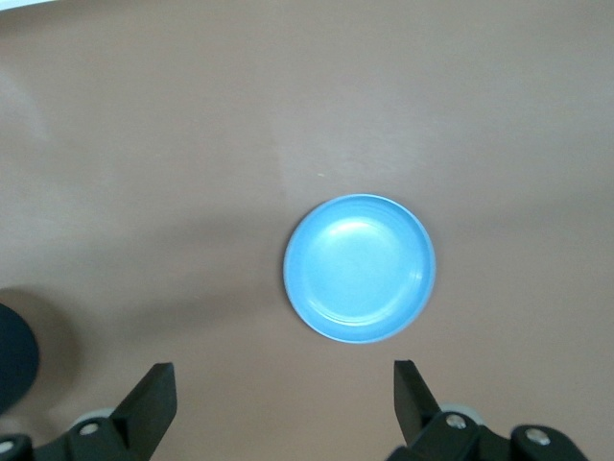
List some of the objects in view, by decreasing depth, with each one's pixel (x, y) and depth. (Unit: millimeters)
blue plate: [359, 268], 499 mm
dark blue round object: [19, 352], 444 mm

